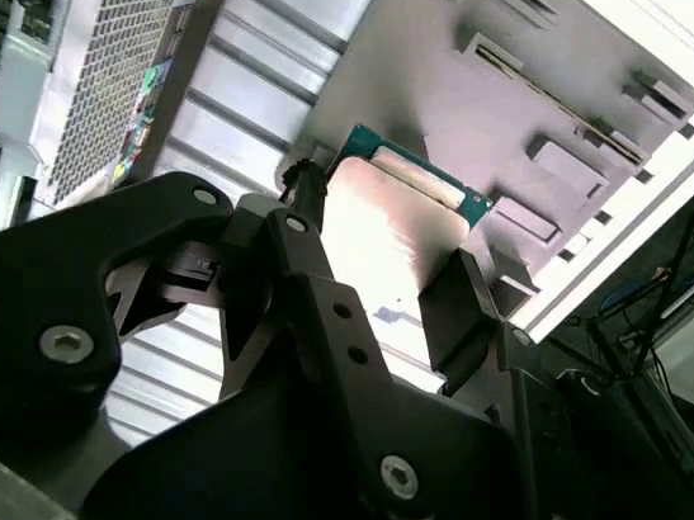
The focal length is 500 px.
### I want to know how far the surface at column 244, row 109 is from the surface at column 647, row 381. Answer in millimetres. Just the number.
1135

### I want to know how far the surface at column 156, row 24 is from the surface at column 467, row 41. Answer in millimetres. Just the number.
185

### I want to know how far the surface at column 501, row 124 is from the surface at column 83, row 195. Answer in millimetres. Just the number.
269

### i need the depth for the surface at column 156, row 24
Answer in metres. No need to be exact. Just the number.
0.26

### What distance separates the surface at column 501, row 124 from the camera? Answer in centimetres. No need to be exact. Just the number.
34

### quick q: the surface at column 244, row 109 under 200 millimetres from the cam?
nope

